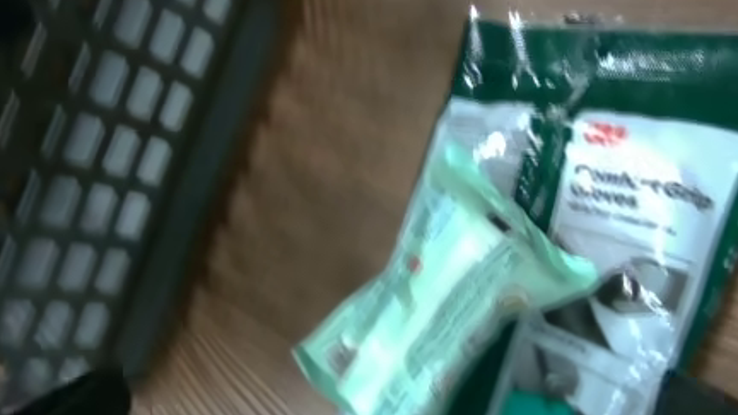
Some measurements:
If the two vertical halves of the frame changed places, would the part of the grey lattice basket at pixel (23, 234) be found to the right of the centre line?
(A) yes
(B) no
(A)
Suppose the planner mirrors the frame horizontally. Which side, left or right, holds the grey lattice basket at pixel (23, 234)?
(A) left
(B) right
(B)
